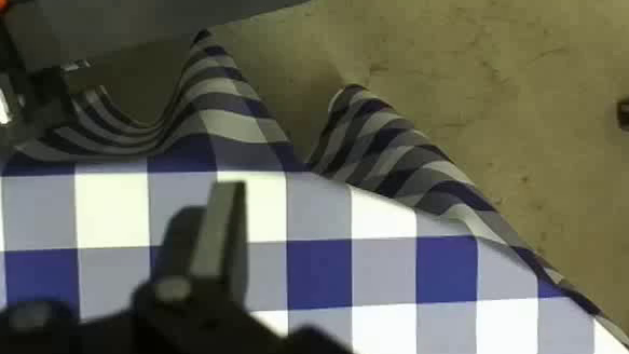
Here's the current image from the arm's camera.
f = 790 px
**Question:** Compute the depth of the spot at pixel (355, 10) in camera coordinates.
**Answer:** 4.0 ft

**Question:** camera to the spot at pixel (236, 189) distance pls
**Answer:** 0.5 ft

**Question:** Say the depth of the spot at pixel (487, 208).
**Answer:** 1.9 ft

**Question:** Can you see whether the spot at pixel (234, 137) or the spot at pixel (473, 57) is farther from the camera?
**Answer:** the spot at pixel (473, 57)

**Question:** Looking at this photo, what's the depth of the spot at pixel (251, 57)?
**Answer:** 4.0 ft

**Question:** The spot at pixel (612, 307): less than 10 ft from camera? Return a boolean.
**Answer:** true

**Question:** Work out how far the spot at pixel (612, 307) is from the spot at pixel (355, 10).
**Answer:** 2.3 ft

